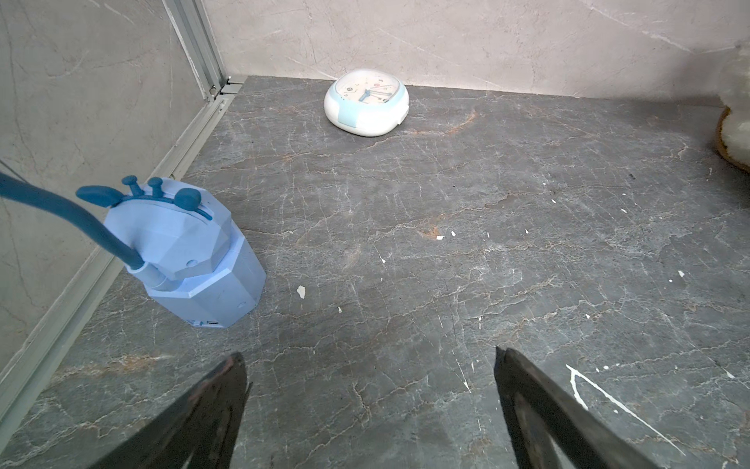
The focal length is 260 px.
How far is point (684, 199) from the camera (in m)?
0.290
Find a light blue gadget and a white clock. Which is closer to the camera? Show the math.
Light blue gadget: at (190, 260), depth ≈ 14.1 cm
White clock: at (365, 102), depth ≈ 31.3 cm
Compare the depths: 14.1 < 31.3
Answer: light blue gadget
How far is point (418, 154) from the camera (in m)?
0.315
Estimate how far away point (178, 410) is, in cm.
6.7
